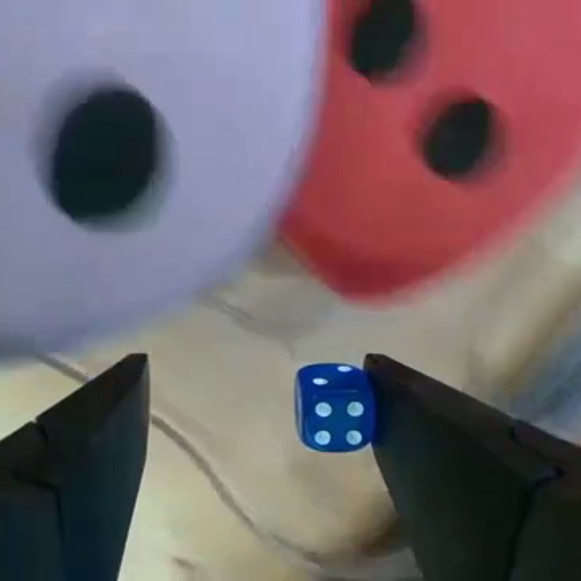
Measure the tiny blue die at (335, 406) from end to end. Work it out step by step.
Physical size ≈ 1.6 cm
Edge pixels: (335, 363), (335, 451)
Size in the image = 451 − 363 = 88 px
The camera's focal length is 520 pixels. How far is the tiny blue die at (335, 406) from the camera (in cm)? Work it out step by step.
Distance = focal length × physical size / size in the image = 520 × 1.6 / 88 = 9.5 cm
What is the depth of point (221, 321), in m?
0.21
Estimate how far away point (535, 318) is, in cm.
20.9
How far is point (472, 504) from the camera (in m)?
0.07
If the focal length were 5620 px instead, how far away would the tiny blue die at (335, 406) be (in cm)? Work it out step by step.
Distance = focal length × physical size / size in the image = 5620 × 1.6 / 88 = 102.2 cm
